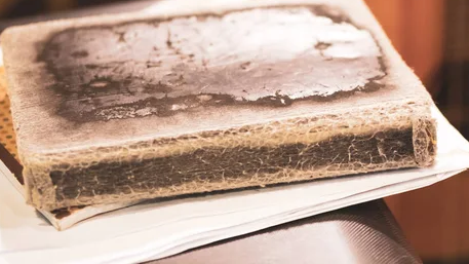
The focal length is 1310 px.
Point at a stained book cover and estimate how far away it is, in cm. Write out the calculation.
Position in the image: (209, 100)
Endpoints: (12, 112), (425, 90)
Size in the image = sqrt((425 - 12)**2 + (112 - 90)**2) = 414 px
True size ~ 24.3 cm
Depth = focal length * true size / size in the image = 1310 * 24.3 / 414 = 76.9 cm
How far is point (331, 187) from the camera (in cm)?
77.4
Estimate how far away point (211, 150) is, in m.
0.76
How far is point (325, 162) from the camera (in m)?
0.77
